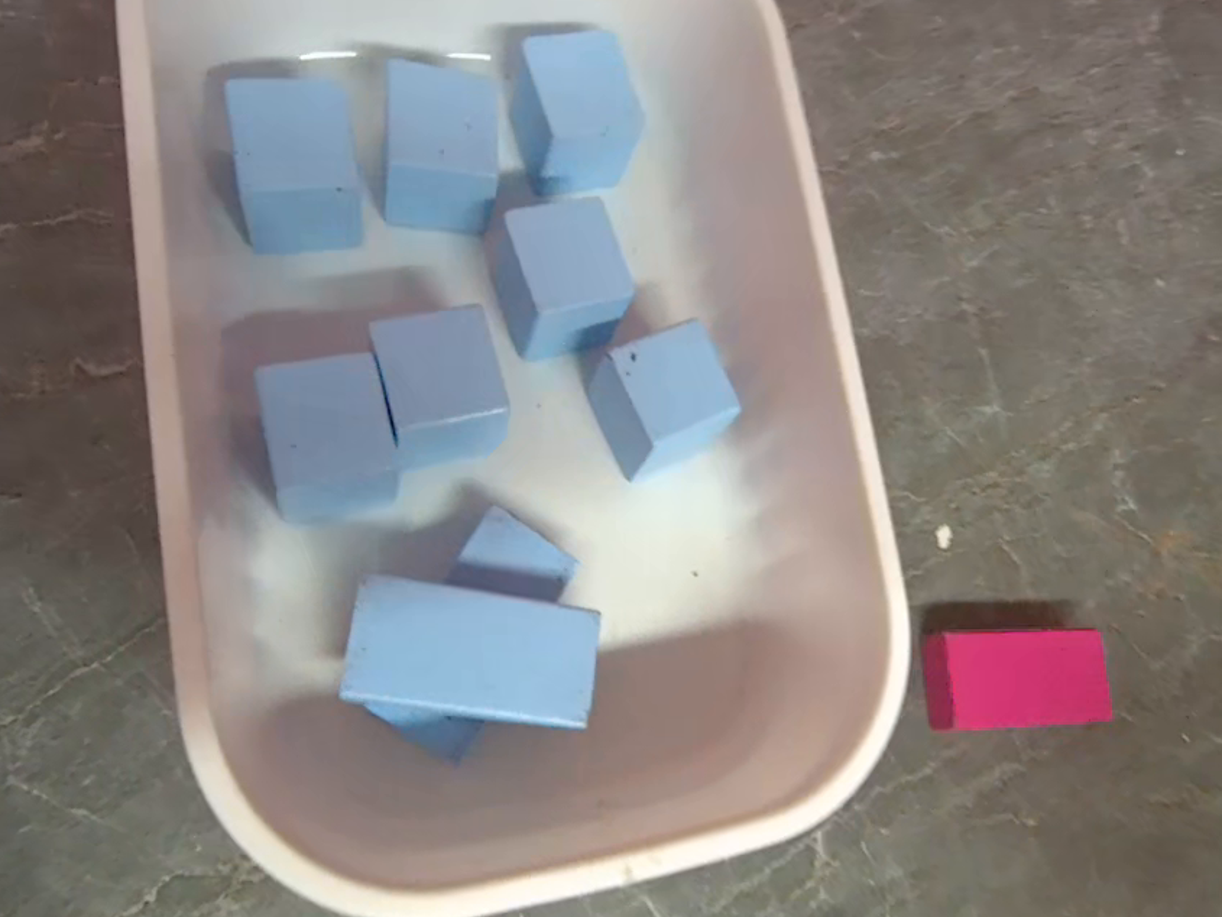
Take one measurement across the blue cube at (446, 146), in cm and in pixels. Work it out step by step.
Actual size ≈ 2.9 cm
Edge pixels: (384, 145), (496, 148)
Apparent size = √((496 - 384)² + (148 - 145)²) = 112 px
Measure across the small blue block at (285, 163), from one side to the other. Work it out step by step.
Actual size ≈ 3.0 cm
Edge pixels: (234, 171), (355, 154)
Apparent size = √((355 - 234)² + (171 - 154)²) = 122 px
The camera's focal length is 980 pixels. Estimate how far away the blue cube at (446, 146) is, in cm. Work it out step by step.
Distance from the camera = focal length · actual size / apparent size = 980 · 2.9 / 112 = 25.4 cm
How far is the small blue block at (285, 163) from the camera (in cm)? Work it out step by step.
Distance from the camera = focal length · actual size / apparent size = 980 · 3.0 / 122 = 24.1 cm
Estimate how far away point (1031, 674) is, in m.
0.313
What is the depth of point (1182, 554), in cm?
36.3
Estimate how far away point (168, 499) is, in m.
0.195
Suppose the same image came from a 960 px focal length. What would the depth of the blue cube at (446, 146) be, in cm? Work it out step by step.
Distance from the camera = focal length · actual size / apparent size = 960 · 2.9 / 112 = 24.9 cm
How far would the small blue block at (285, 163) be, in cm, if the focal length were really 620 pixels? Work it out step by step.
Distance from the camera = focal length · actual size / apparent size = 620 · 3.0 / 122 = 15.2 cm
